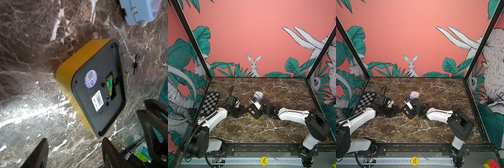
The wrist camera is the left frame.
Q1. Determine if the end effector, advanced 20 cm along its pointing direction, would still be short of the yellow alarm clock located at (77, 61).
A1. No

